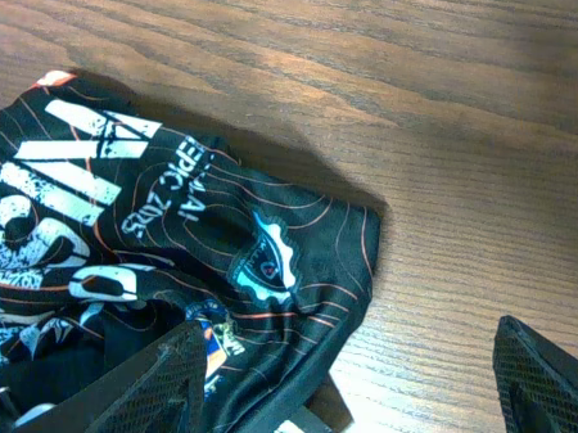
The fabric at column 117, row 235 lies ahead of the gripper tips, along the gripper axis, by 0.108 m.
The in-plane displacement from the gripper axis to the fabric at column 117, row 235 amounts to 0.115 m left and 0.031 m down.
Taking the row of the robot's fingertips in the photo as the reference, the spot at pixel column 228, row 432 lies below it.
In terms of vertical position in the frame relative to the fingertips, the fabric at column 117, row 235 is further up.
